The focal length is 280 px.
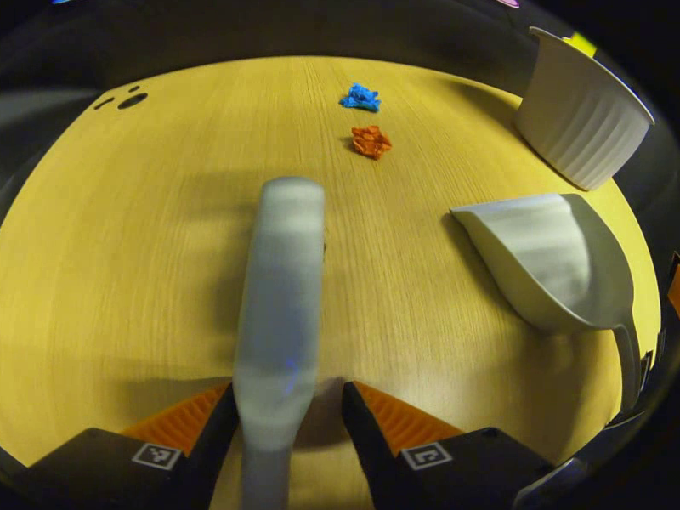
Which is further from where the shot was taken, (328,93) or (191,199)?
(328,93)

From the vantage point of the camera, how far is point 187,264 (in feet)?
0.549

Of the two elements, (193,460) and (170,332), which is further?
(170,332)

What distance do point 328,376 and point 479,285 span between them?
0.440ft

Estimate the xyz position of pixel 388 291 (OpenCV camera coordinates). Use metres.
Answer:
(0.033, 0.027, 0.179)

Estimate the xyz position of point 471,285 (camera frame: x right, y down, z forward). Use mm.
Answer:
(101, 24, 189)

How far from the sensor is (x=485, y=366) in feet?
0.525

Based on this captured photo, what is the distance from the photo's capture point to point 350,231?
0.197m

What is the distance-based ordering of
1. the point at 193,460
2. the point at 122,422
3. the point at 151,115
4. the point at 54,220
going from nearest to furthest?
the point at 193,460 < the point at 122,422 < the point at 54,220 < the point at 151,115

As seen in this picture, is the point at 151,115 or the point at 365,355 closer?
the point at 365,355

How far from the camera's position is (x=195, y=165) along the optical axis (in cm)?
21.3

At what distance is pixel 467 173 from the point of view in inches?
9.92

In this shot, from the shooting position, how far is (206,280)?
164 millimetres

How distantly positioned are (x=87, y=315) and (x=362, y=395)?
0.205 m

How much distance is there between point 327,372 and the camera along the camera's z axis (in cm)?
14.8

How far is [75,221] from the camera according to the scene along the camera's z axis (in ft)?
0.559

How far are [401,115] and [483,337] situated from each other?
11.02 inches

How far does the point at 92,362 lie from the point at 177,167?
0.688 feet

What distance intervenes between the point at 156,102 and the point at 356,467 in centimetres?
51.5

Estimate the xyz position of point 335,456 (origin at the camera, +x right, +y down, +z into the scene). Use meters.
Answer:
(0.005, 0.136, 0.121)

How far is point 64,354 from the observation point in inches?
4.47

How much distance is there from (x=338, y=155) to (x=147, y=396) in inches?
10.54

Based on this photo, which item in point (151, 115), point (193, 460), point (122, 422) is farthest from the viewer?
point (151, 115)
